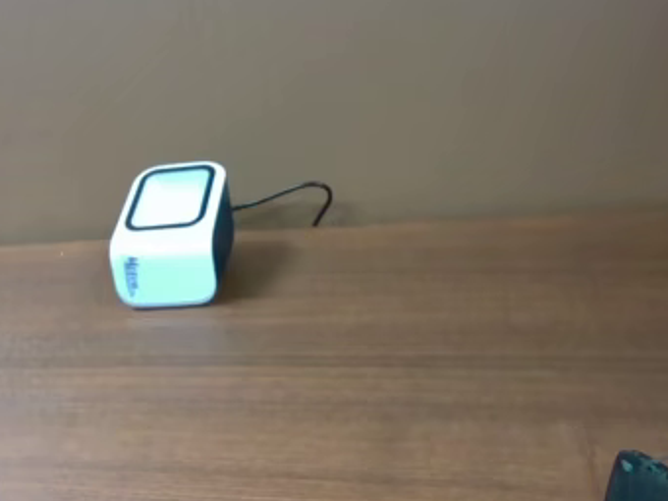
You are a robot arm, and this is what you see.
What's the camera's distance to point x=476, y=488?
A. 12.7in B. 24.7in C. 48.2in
A

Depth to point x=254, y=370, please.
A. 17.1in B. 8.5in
A

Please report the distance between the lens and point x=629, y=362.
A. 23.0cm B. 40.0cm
B

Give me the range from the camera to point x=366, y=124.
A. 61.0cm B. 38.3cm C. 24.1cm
A

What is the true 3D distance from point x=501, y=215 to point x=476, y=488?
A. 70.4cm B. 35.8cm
B

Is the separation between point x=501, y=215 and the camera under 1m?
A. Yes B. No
A

